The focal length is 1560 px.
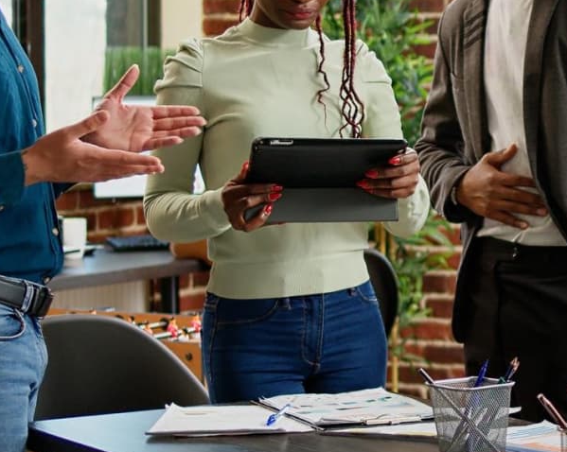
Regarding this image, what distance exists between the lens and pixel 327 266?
8.73 feet

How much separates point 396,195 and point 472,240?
14.0 inches

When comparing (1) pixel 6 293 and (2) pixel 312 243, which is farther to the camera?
(2) pixel 312 243

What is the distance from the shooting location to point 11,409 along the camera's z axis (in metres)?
2.23

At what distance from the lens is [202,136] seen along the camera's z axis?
276cm

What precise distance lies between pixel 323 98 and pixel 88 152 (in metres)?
0.67

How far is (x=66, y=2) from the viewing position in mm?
5570

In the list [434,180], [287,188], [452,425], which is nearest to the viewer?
[452,425]

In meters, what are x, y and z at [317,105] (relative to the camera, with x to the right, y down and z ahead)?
(0.06, -0.21, 2.75)

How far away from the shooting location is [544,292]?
9.05 feet

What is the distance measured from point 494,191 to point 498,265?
0.48 feet

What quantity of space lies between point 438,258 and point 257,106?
2.72m

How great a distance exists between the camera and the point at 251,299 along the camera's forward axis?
2630 millimetres

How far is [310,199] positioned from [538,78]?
501mm

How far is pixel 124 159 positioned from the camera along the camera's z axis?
2.22m

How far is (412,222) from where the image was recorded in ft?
9.21

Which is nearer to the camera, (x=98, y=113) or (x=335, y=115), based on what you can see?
(x=98, y=113)

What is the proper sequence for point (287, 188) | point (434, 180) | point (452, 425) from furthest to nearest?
point (434, 180)
point (287, 188)
point (452, 425)

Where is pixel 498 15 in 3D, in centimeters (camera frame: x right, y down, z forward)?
(40, -39, 290)

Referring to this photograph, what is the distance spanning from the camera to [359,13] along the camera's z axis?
5144mm

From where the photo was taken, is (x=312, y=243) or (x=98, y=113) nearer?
(x=98, y=113)

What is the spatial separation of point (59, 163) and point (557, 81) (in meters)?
0.99

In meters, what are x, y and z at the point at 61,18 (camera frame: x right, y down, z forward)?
(-0.78, -0.73, 5.54)
